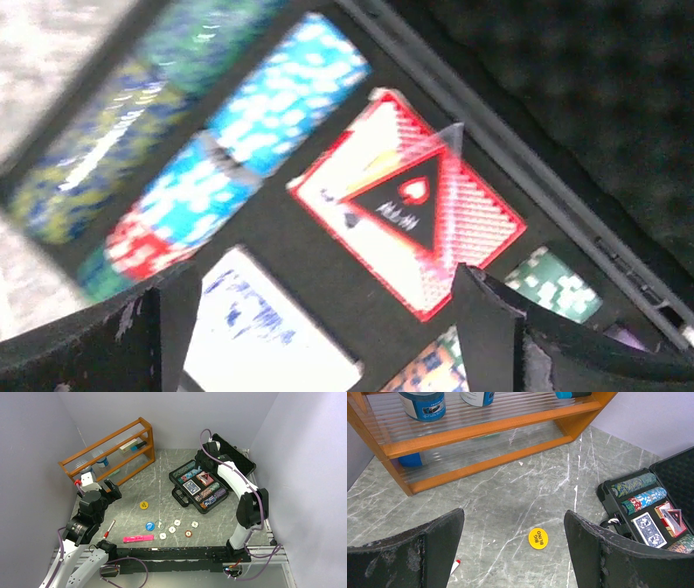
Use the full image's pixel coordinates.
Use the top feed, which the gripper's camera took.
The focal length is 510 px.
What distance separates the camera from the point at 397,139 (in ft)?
0.766

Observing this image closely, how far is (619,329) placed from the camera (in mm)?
233

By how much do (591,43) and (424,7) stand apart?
7.4cm

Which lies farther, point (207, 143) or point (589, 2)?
point (207, 143)

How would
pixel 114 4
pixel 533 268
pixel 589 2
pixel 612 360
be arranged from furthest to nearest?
pixel 114 4
pixel 533 268
pixel 589 2
pixel 612 360

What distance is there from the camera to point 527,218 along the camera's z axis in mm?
237

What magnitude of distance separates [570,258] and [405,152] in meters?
0.092

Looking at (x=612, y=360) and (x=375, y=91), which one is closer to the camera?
(x=612, y=360)

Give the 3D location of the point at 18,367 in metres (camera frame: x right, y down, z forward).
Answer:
(-0.048, 0.025, 0.073)

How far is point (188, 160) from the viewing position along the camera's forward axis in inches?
9.51

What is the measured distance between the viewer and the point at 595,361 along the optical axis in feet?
0.240

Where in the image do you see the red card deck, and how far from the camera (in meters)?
(409, 204), 0.229 meters

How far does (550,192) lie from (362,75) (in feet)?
0.334

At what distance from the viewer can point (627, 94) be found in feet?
0.704

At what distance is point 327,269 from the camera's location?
250 mm

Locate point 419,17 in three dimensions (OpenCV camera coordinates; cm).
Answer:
(3.3, -8.2, 23.3)

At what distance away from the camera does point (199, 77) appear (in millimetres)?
241

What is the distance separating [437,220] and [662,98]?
0.343 ft
